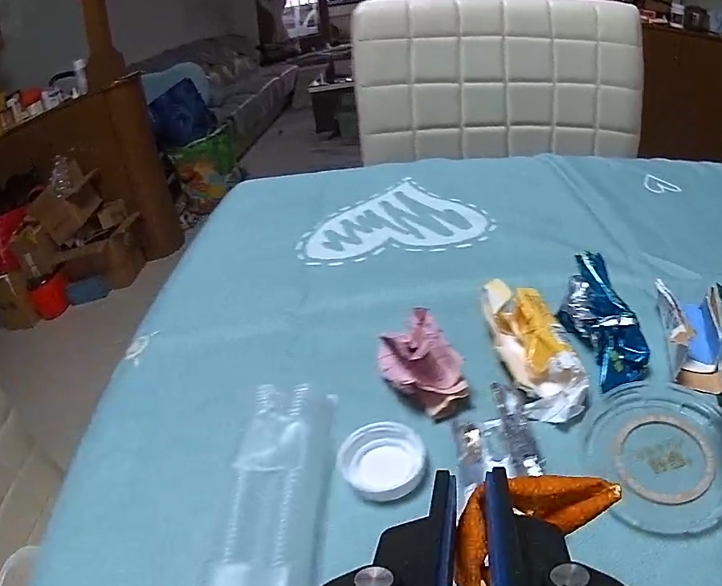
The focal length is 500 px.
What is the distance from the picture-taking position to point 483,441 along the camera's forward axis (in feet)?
0.73

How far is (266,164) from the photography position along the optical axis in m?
3.01

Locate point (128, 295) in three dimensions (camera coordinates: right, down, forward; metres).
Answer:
(-1.029, -0.021, 2.001)

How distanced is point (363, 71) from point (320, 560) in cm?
57.6

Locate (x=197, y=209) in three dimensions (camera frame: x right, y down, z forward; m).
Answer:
(-0.872, -0.450, 2.483)

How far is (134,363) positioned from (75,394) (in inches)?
59.29

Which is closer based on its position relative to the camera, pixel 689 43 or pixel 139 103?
pixel 689 43

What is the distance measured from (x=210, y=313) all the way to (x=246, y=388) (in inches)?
3.76

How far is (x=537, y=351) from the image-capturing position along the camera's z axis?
9.64 inches

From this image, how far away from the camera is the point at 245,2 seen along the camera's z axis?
4889 mm

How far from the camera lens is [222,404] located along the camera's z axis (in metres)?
0.28

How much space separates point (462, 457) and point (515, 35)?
22.31 inches

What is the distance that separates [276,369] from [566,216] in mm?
279

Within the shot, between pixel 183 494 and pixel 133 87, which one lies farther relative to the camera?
pixel 133 87

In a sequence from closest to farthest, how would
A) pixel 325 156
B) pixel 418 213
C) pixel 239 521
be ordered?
pixel 239 521
pixel 418 213
pixel 325 156

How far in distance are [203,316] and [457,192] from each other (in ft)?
0.86

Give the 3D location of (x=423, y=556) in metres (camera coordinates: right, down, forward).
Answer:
(0.010, 0.048, 0.080)

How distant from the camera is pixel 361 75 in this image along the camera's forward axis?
23.81 inches

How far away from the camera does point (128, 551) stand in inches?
8.10

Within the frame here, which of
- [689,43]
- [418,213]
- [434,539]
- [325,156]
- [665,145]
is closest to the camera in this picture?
[434,539]

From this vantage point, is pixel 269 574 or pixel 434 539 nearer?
pixel 434 539

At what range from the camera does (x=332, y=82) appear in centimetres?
314.1

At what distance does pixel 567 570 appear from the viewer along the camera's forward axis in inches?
2.67
